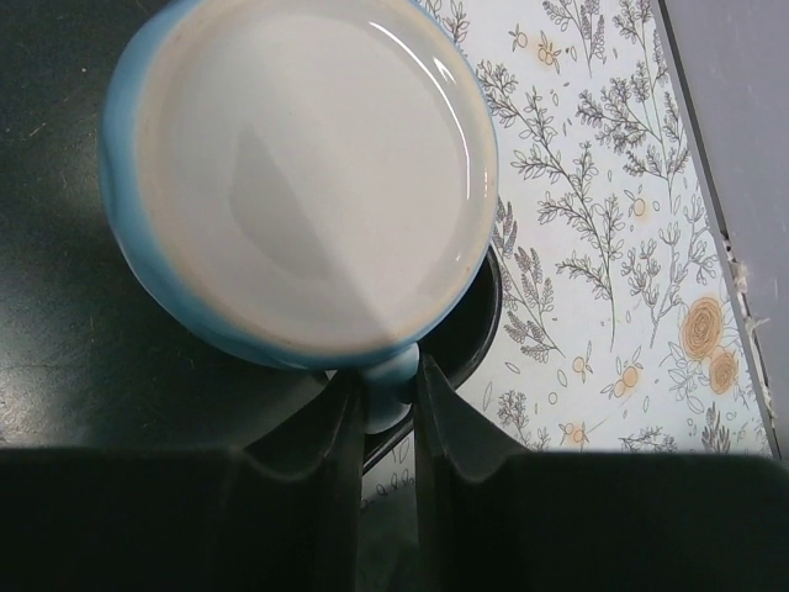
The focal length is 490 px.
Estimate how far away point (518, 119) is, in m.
0.215
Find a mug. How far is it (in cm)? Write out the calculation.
Pixel: (297, 148)
Edge pixels: (112, 77), (480, 263)
Size in the image = sqrt((480 - 112)^2 + (263 - 77)^2) = 412 px
True size: about 8.3 cm
Distance from the camera = focal length * true size / size in the image = 490 * 8.3 / 412 = 9.9 cm
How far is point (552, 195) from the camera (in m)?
0.229
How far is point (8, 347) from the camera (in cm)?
14.6
